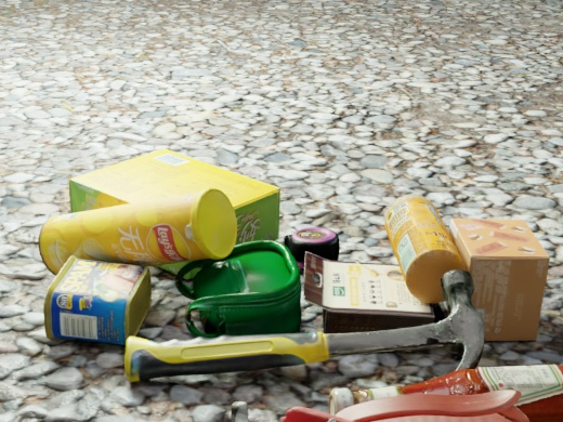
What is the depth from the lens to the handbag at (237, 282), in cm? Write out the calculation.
Opposite edges: (175, 285), (300, 285)
True size parallel to the image plane ~ 12.4 cm
Apparent size = 300 - 175 = 125 px
Focal length ~ 990 px
Distance = focal length * true size / apparent size = 990 * 12.4 / 125 = 98.2 cm
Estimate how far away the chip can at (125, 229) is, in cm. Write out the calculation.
Opposite edges: (40, 253), (235, 221)
True size parallel to the image plane ~ 20.6 cm
Apparent size = sqrt((235 - 40)**2 + (253 - 221)**2) = 198 px
Distance = focal length * true size / apparent size = 990 * 20.6 / 198 = 103.0 cm
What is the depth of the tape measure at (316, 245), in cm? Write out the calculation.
Opposite edges: (283, 243), (339, 243)
True size parallel to the image plane ~ 6.3 cm
Apparent size = 339 - 283 = 56 px
Distance = focal length * true size / apparent size = 990 * 6.3 / 56 = 111.4 cm
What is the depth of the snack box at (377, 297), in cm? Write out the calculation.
Opposite edges: (303, 292), (434, 312)
True size parallel to the image plane ~ 13.2 cm
Apparent size = sqrt((434 - 303)**2 + (312 - 292)**2) = 133 px
Distance = focal length * true size / apparent size = 990 * 13.2 / 133 = 98.3 cm
